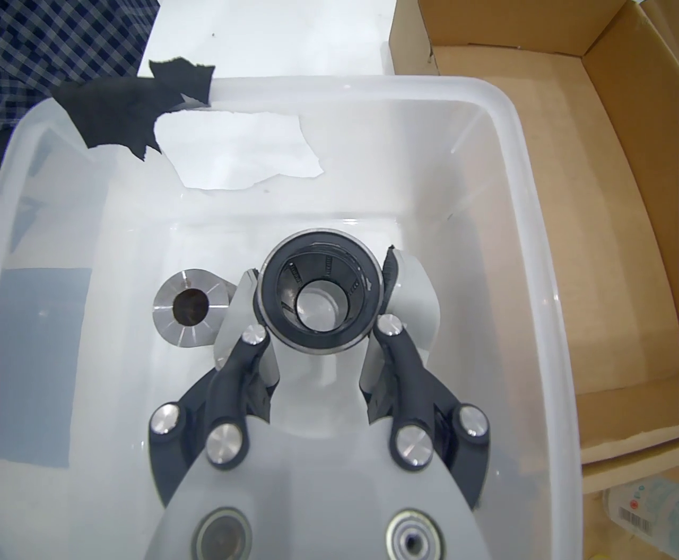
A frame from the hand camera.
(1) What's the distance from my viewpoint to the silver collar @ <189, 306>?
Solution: 12.4 centimeters
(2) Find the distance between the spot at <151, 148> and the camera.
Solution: 11.6 centimeters
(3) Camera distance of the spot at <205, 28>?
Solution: 23.7 centimeters
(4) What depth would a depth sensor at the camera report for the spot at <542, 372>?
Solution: 7.1 centimeters
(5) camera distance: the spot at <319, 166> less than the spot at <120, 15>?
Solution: Yes
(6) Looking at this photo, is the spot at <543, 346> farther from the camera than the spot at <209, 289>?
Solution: No
